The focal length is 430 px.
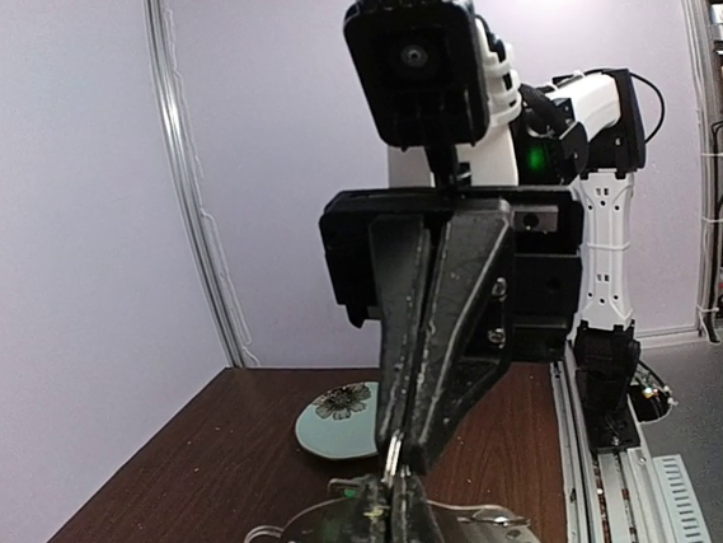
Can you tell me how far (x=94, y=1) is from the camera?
0.624 metres

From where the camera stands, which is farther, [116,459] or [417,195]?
[116,459]

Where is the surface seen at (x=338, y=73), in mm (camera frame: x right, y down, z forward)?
(-44, -356, 713)

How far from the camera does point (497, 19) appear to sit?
59.5cm

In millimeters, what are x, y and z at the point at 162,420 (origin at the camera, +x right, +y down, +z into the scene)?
(-399, 293, 754)

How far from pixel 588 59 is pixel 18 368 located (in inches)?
39.87

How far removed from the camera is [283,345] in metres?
0.957

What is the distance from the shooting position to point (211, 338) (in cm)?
93.7

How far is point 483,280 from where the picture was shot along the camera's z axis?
0.390 ft

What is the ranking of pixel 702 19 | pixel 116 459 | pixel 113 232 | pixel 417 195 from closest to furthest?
pixel 417 195 → pixel 702 19 → pixel 116 459 → pixel 113 232

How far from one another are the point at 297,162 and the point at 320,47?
0.222 metres

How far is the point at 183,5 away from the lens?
29.82 inches

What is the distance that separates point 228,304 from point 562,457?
2.512 ft

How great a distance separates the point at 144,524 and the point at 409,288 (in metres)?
0.609

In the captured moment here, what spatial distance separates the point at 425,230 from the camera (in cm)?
13.9

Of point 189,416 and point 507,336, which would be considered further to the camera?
point 189,416

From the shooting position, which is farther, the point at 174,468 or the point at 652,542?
the point at 174,468

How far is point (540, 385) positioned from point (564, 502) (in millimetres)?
252

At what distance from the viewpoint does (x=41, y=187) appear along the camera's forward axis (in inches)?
22.04

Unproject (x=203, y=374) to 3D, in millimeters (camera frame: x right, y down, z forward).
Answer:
(-354, 228, 895)

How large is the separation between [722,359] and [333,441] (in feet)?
2.179

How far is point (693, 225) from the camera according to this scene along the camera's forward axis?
0.589 meters

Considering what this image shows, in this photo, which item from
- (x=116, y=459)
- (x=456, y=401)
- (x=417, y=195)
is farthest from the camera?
(x=116, y=459)
